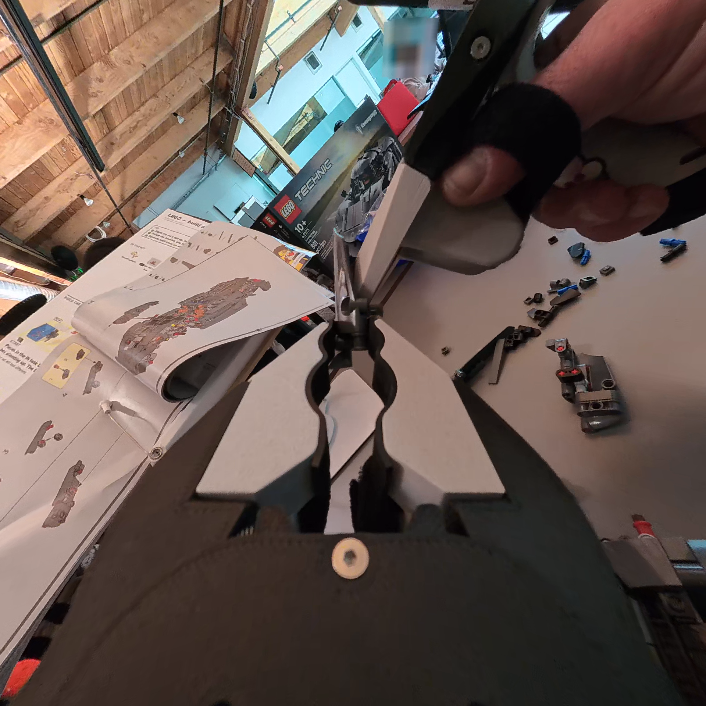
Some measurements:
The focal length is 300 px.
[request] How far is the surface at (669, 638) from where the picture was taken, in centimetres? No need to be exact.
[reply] 11 cm
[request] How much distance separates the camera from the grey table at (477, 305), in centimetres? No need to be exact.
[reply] 37 cm
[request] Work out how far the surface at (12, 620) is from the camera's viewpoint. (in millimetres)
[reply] 224 mm
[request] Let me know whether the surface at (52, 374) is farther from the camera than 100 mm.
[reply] Yes
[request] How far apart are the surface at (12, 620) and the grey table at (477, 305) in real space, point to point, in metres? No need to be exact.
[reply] 0.51 m
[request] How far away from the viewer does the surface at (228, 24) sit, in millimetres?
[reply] 4576 mm
